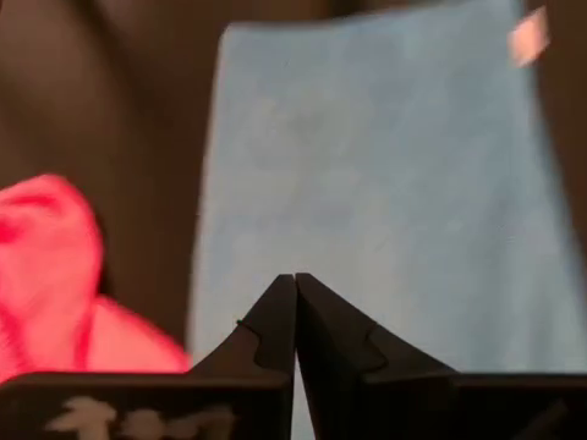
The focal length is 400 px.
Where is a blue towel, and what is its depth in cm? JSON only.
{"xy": [380, 185], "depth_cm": 23.0}
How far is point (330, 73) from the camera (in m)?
0.266
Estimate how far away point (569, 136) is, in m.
0.213
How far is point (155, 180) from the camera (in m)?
0.273
